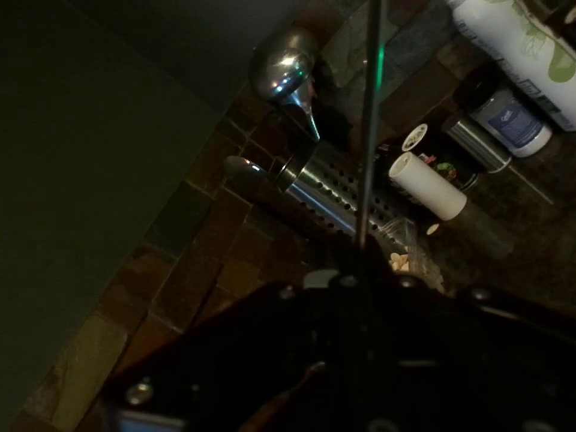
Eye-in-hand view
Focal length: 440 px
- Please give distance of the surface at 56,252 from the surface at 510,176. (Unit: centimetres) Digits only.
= 49.5
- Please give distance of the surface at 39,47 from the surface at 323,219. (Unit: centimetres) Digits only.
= 41.6
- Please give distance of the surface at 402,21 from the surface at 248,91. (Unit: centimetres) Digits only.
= 22.0
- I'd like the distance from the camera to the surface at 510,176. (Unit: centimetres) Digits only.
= 50.1
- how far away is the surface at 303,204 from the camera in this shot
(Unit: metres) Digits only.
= 0.553
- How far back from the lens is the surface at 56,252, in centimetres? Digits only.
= 44.3
